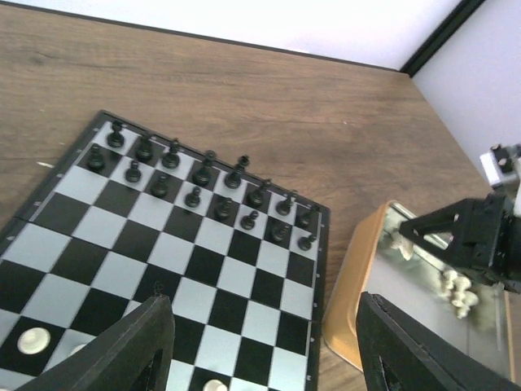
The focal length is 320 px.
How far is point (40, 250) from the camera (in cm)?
24.1
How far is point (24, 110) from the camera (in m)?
0.315
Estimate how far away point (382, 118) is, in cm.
59.5
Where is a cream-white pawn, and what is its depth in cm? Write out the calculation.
Position in the image: (33, 341)
Endpoints: (33, 328), (33, 353)
Size in pixels = 353 - 328 = 25 px
Actual size ≈ 1.6 cm
Distance = focal length * actual size / size in pixels = 320 * 1.6 / 25 = 20.5 cm
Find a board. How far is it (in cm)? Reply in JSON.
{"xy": [93, 244], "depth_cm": 25.9}
